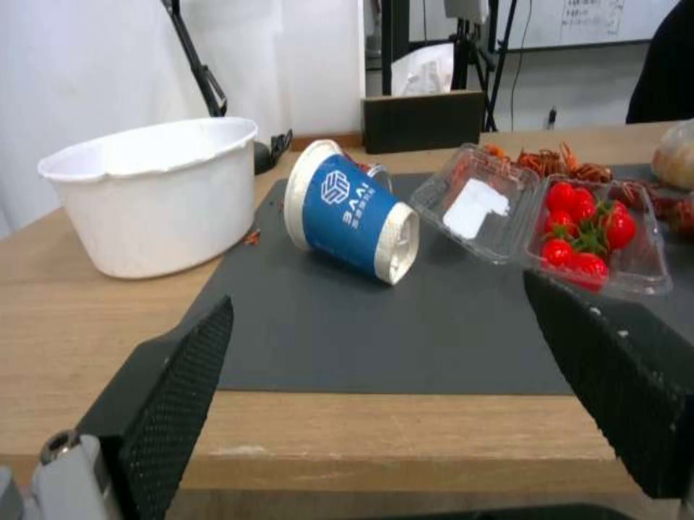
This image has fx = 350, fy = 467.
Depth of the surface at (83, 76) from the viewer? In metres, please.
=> About 0.771 metres
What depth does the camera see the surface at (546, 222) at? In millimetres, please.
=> About 359 millimetres
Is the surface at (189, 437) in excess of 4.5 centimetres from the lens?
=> Yes
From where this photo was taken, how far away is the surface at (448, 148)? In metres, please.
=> About 0.696 metres
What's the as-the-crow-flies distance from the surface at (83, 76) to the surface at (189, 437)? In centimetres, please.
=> About 93.5 centimetres
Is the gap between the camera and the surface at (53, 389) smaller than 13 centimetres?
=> No
